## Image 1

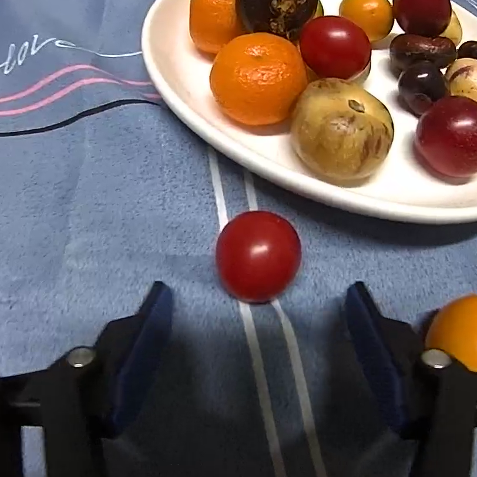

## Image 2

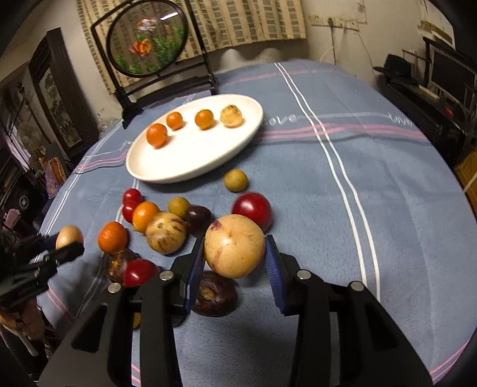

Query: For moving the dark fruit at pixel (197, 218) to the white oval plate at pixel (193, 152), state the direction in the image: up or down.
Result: up
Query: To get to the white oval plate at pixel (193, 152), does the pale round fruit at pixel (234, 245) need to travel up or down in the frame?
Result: up
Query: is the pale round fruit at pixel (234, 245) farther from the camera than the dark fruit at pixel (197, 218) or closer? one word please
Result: closer
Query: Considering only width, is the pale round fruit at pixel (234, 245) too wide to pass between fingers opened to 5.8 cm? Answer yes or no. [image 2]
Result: no
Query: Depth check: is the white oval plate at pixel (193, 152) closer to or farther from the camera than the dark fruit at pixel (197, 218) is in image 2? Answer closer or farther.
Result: farther
